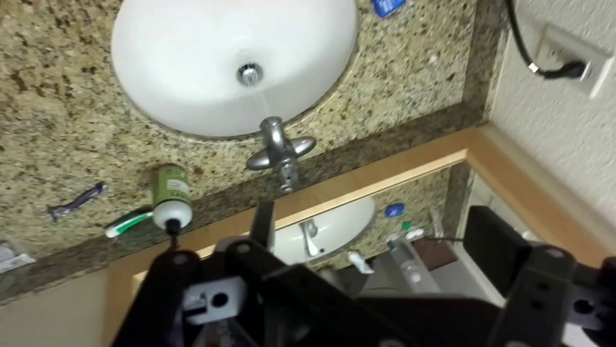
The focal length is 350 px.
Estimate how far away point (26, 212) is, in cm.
68.3
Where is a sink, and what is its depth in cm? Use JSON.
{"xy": [207, 53], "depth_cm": 58.0}
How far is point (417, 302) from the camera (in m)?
0.093
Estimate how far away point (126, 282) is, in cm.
68.7
